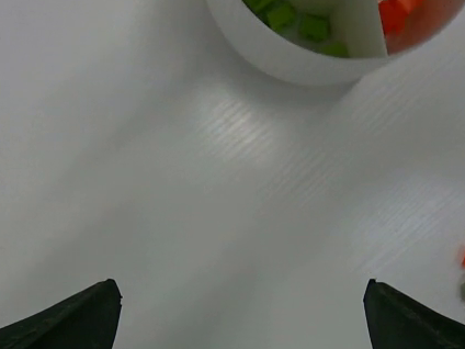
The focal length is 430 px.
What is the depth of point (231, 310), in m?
0.317
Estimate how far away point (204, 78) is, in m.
0.291
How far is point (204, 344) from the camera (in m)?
0.318
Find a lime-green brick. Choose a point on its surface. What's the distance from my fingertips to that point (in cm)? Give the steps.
Where the fingertips would meet: pixel (240, 292), depth: about 14.9 cm
Lime-green brick: pixel (315, 29), depth: about 26.7 cm
Ahead = object depth - fingertip depth = 26.7 - 14.9 = 11.8 cm
Right of the fingertips: about 4.1 cm
Down from the fingertips: about -14.9 cm
Total distance = sqrt(ahead^2 + right^2 + down^2) = sqrt(11.8^2 + 4.1^2 + (-14.9)^2) = 19.4 cm
